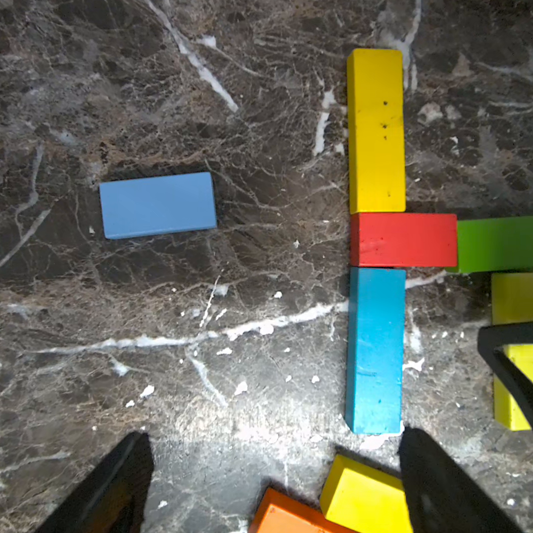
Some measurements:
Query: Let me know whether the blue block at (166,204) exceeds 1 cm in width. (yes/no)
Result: yes
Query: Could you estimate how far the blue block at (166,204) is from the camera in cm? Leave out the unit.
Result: 18.6
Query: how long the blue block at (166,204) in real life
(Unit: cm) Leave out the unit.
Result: 6.0
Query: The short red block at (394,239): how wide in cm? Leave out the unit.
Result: 3.0
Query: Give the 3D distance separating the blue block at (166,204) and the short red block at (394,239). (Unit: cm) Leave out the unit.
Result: 13.1
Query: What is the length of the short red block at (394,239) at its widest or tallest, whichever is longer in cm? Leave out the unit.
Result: 6.3
